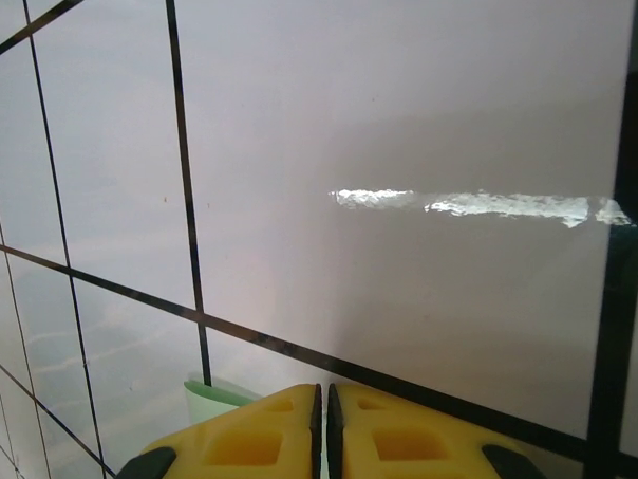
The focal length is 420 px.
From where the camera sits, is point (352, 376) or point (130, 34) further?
point (130, 34)

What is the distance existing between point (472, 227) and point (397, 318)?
2.3cm

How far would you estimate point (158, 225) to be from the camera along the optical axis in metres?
0.129

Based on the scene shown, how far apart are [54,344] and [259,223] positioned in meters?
0.184

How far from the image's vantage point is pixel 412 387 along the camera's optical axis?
8.0cm

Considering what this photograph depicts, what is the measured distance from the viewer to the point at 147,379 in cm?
15.4

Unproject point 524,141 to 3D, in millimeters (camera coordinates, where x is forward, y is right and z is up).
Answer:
(60, 30, 14)

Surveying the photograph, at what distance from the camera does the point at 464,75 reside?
64 millimetres

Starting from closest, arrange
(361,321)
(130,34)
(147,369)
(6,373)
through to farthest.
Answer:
(361,321), (130,34), (147,369), (6,373)

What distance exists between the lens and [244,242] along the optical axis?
0.342 feet

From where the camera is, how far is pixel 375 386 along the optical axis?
8.5 centimetres

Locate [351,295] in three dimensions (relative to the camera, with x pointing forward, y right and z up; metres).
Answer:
(0.086, 0.007, -0.012)

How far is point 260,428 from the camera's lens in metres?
0.069

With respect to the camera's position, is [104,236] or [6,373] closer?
[104,236]

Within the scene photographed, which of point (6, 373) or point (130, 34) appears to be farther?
point (6, 373)

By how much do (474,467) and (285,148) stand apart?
0.221 ft

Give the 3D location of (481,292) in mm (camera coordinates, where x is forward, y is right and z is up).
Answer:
(68, 27, -9)

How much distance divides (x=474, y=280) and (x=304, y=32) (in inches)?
2.23

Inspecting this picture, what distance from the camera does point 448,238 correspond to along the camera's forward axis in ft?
0.230

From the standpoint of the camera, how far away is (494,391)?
6.9cm

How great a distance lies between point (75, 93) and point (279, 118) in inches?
4.09

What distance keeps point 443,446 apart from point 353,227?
0.041m

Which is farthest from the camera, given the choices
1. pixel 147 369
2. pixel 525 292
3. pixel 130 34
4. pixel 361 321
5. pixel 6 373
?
pixel 6 373
